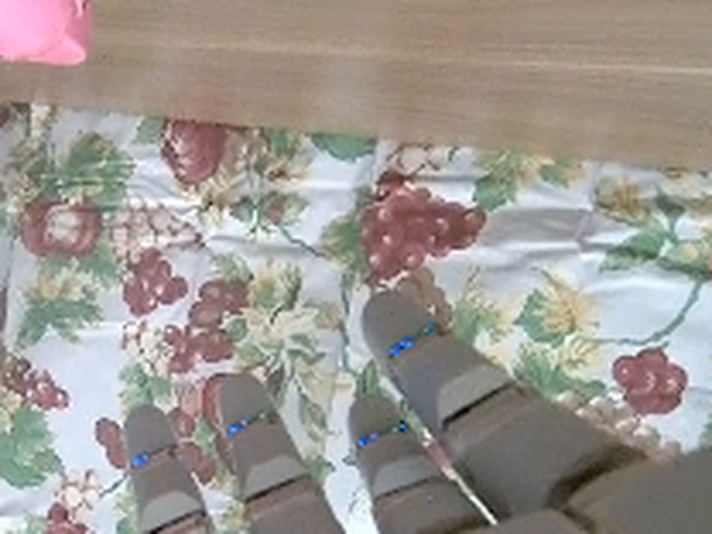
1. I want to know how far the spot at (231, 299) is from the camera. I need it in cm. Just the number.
67.4
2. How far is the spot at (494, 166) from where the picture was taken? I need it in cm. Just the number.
61.8
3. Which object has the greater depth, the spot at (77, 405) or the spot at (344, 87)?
spot at (77, 405)
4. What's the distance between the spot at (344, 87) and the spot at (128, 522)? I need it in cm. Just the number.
39.6
